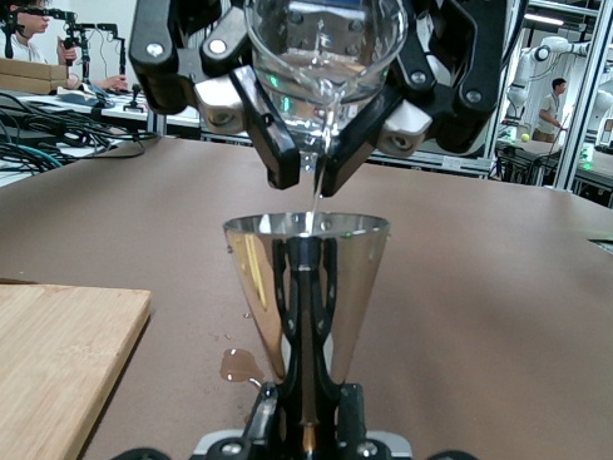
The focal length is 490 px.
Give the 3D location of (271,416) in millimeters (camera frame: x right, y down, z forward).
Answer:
(-10, 53, 139)

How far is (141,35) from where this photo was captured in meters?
0.203

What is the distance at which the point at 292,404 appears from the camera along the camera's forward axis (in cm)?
12.9

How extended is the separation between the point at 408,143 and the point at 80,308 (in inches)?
10.52

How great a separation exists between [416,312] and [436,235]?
303mm

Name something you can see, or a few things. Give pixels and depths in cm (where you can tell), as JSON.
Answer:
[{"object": "tilted glass beaker", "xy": [325, 35]}, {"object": "steel jigger", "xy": [306, 287], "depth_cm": 11.5}]

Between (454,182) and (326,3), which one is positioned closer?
(326,3)

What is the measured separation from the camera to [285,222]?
5.80 inches

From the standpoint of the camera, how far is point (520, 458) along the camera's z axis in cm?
27.7

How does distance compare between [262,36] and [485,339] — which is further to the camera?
[485,339]

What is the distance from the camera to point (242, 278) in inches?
4.93

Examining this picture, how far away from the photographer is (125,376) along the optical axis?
31.3 centimetres

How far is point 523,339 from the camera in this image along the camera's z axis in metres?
0.425

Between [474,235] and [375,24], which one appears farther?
[474,235]

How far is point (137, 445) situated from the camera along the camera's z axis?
257 millimetres

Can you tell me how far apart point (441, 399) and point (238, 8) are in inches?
10.61

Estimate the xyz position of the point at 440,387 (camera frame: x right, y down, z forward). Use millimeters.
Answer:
(95, 112, 339)

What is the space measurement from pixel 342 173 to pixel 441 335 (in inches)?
10.41
